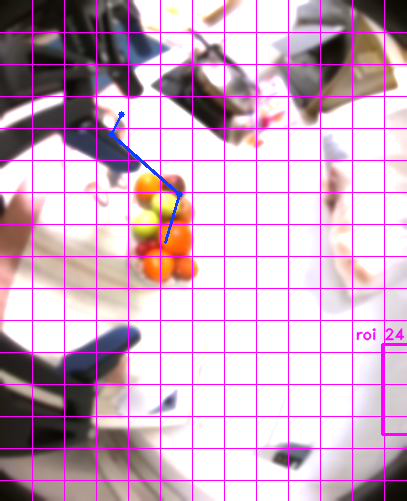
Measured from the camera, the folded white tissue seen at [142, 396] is 31.2 cm away.
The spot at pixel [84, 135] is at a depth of 6.5 cm.
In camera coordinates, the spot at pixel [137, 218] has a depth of 37.0 cm.
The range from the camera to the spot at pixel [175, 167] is 51.1 cm.
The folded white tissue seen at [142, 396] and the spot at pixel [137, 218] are 37.7 cm apart.
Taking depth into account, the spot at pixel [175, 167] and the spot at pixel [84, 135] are 48.1 cm apart.
